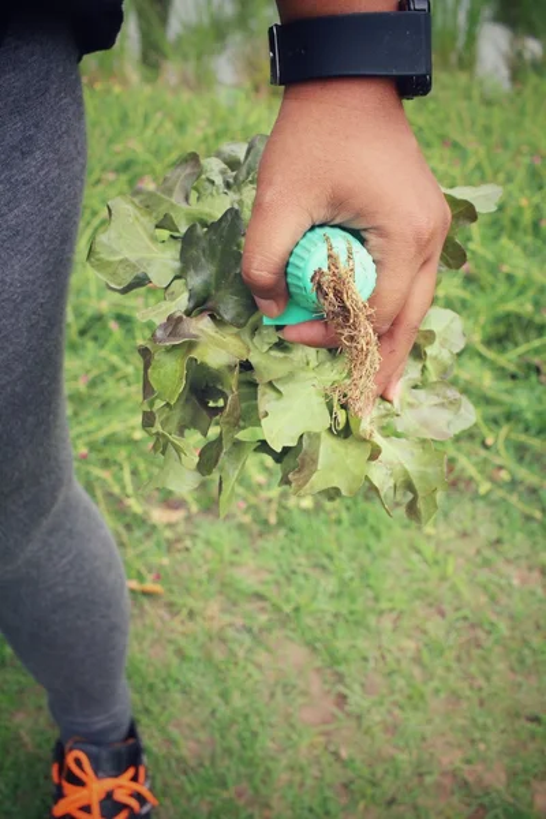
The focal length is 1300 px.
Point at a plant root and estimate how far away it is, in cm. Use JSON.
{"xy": [350, 332], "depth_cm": 52.3}
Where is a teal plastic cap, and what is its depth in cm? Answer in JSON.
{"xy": [317, 261], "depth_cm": 51.3}
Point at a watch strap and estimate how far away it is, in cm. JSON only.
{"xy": [355, 48], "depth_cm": 51.0}
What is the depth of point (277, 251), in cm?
51.7
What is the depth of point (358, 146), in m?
0.51
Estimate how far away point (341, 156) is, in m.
0.51
